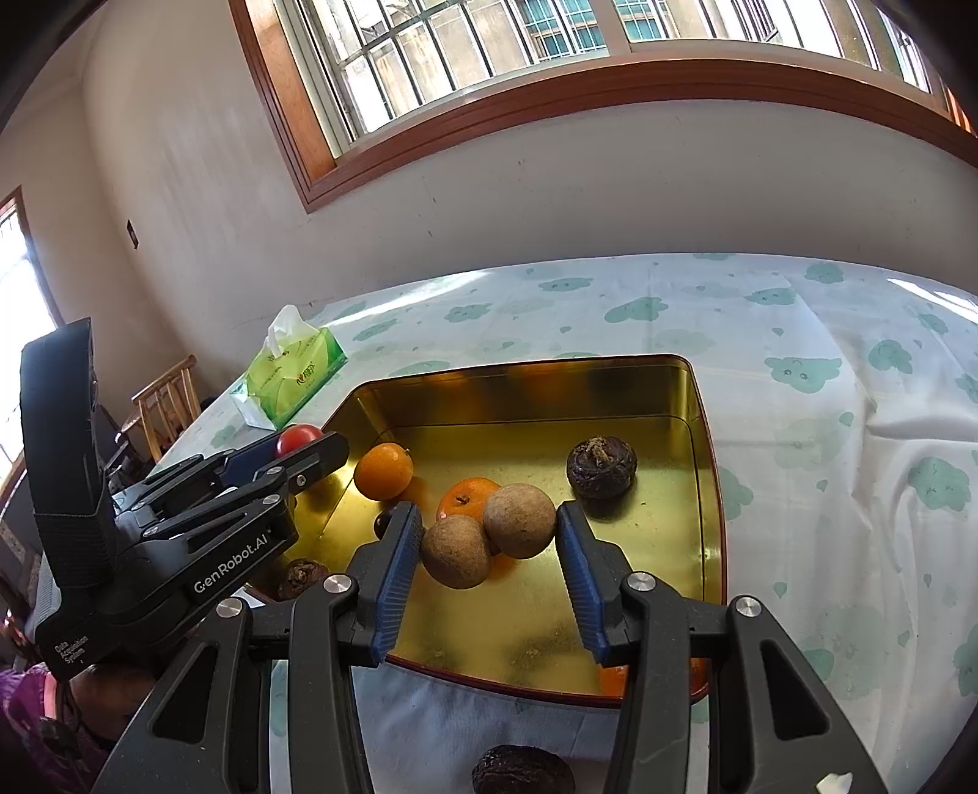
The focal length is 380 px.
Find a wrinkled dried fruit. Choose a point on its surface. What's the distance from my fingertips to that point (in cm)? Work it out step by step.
Where the fingertips would meet: pixel (490, 519), depth ≈ 12.9 cm
Wrinkled dried fruit: pixel (602, 464), depth ≈ 18.3 cm
Forward = object depth - fingertip depth = 18.3 - 12.9 = 5.4 cm
Right of the fingertips ≈ 5.7 cm
Down from the fingertips ≈ -1.2 cm
Straight-line distance = sqrt(forward^2 + right^2 + down^2) = sqrt(5.4^2 + 5.7^2 + (-1.2)^2) = 7.9 cm
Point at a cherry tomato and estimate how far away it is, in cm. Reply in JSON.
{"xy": [293, 437], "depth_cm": 17.5}
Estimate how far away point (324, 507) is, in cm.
24.2
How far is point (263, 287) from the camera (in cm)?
104.4
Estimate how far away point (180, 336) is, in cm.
180.2
